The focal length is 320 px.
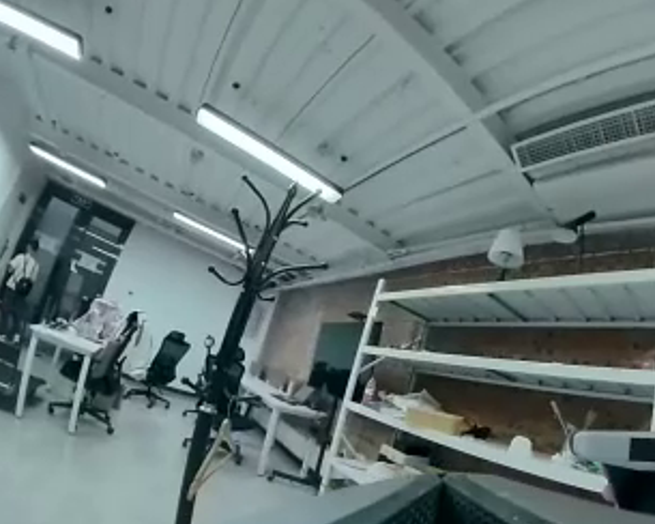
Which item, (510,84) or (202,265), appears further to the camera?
(202,265)

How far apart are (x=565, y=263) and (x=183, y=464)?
12.062 feet

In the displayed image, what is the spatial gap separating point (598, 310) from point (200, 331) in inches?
236.72

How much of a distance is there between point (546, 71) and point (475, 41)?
410 millimetres

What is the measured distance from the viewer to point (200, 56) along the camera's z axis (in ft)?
7.63

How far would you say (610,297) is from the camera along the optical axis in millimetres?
1151

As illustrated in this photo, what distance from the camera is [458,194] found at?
264.3cm

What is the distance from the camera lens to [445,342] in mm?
2493

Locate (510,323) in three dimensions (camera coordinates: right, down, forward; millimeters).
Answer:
(1287, 417, 2022)

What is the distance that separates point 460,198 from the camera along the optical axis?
8.815ft

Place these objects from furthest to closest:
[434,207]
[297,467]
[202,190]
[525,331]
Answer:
[202,190] → [297,467] → [434,207] → [525,331]

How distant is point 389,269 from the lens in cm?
375.7

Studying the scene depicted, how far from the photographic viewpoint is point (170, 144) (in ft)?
12.15

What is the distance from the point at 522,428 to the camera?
1582 mm

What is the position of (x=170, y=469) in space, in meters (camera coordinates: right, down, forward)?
(-1.485, 1.708, 2.519)

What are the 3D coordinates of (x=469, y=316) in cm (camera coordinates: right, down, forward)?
(104.4, 39.7, 222.5)

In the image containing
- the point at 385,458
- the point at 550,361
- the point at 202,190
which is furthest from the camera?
the point at 202,190

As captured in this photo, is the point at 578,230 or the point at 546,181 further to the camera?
the point at 546,181

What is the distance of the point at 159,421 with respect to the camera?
149.92 inches

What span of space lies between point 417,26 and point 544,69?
700 mm

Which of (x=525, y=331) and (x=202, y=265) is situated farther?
(x=202, y=265)

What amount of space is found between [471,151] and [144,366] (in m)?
3.57

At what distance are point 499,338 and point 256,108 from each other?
264.0cm
